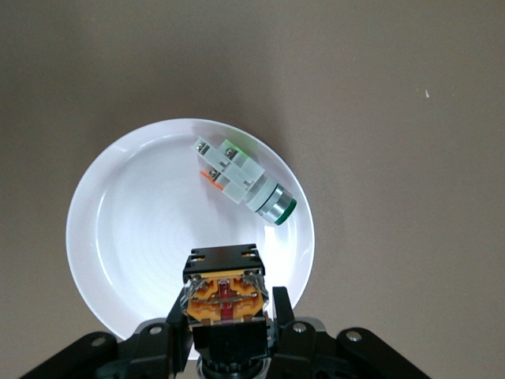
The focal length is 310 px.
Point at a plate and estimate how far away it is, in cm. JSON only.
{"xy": [144, 207], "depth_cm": 23.9}
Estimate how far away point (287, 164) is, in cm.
24.1
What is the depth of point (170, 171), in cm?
23.5
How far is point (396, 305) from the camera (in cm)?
25.6
